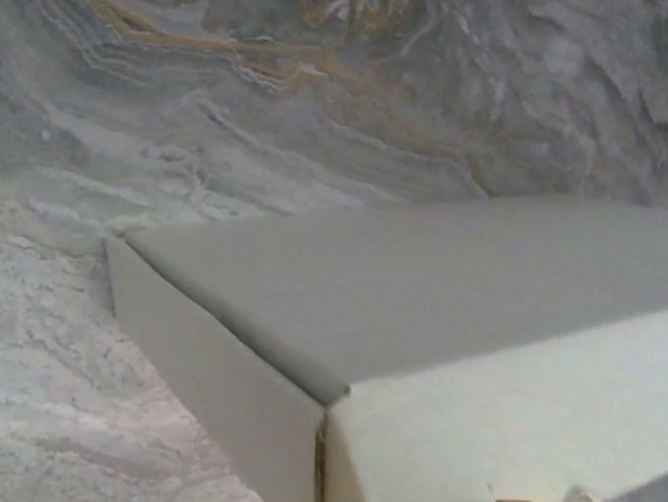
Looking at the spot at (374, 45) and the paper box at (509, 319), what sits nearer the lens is the paper box at (509, 319).
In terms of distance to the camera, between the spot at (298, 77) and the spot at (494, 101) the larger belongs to the spot at (494, 101).
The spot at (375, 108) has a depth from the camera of 24.0 cm.
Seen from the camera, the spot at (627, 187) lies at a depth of 32.1 cm.
